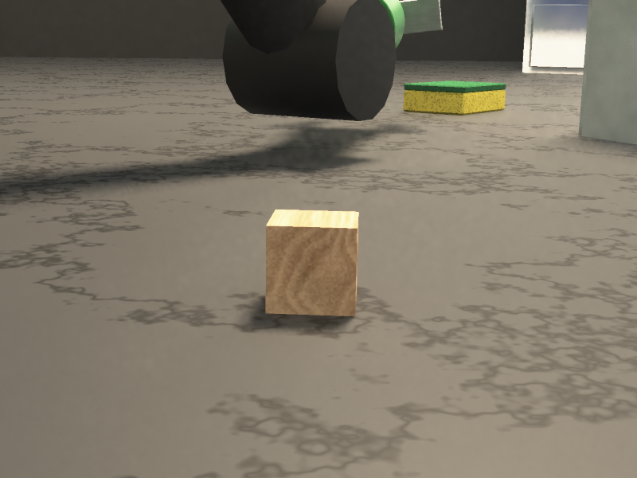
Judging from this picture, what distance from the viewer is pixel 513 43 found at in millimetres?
3199

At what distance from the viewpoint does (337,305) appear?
0.225 m

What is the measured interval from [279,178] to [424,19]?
28.3 cm

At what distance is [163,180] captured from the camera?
43.1 centimetres

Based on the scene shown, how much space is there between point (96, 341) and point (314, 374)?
51 mm

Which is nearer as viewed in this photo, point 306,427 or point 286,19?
point 306,427

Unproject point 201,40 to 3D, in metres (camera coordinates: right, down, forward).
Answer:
(-0.347, -0.591, 2.777)

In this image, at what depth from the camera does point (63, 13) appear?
2.610 metres

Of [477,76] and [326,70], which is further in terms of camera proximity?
[477,76]

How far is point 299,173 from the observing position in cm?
46.2

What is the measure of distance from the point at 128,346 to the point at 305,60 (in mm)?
302

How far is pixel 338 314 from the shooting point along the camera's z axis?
8.86 inches

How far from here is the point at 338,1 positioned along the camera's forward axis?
1.584ft

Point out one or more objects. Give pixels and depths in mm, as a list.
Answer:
- block (311, 262): 223 mm

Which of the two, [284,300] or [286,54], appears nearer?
[284,300]

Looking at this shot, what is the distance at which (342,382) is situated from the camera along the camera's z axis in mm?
182

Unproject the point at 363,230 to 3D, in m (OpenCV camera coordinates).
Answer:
(0.016, -0.003, 0.326)

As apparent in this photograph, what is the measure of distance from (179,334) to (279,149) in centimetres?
35.9
